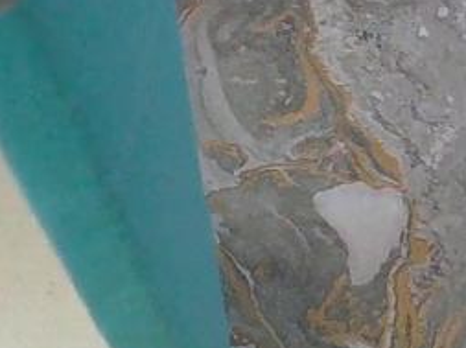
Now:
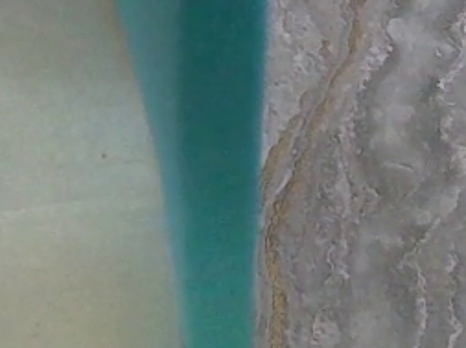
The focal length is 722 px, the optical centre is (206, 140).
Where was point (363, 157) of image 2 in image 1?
out of view
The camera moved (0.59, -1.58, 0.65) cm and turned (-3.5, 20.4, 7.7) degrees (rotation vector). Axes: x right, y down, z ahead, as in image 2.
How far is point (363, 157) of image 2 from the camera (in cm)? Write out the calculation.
Match in image 1: out of view, so can't triangulate
Depth by eye ≈ 16.3 cm
